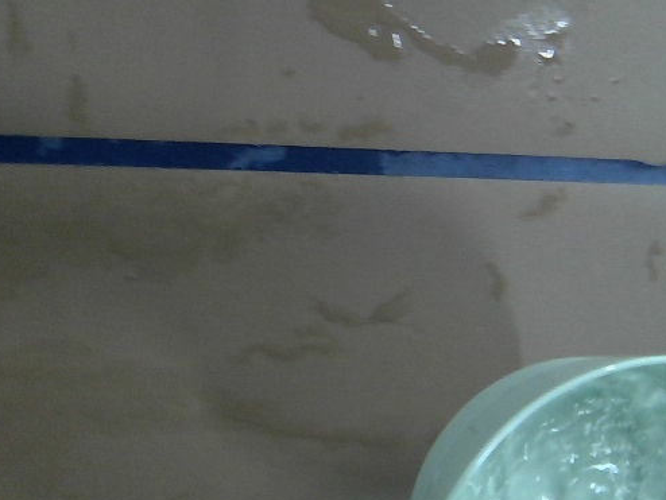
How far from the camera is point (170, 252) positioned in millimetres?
236

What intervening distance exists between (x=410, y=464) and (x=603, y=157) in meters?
0.149

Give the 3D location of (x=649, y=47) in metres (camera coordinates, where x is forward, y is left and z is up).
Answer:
(0.259, -0.133, 0.086)

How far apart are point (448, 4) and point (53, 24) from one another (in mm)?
147

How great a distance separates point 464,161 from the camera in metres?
0.250

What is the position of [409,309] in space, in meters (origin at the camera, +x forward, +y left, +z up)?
(0.247, -0.030, -0.024)

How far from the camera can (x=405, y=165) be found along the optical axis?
24.6cm

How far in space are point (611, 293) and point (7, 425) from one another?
239 millimetres

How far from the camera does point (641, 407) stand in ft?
0.639

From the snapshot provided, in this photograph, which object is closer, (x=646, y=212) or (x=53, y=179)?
(x=53, y=179)

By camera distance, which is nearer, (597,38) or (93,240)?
(93,240)

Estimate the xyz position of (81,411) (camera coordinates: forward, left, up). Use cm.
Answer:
(23.2, 9.1, -5.9)

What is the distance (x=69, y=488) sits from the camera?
0.760 ft

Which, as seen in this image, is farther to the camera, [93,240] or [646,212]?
[646,212]

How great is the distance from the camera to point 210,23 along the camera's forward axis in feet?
0.778

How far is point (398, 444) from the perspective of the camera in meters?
0.247

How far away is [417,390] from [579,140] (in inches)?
4.82

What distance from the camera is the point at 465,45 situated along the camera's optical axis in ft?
0.818

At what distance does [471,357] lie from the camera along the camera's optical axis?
0.820 ft

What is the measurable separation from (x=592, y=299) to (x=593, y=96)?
3.34 inches

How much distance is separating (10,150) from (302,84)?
0.107 meters
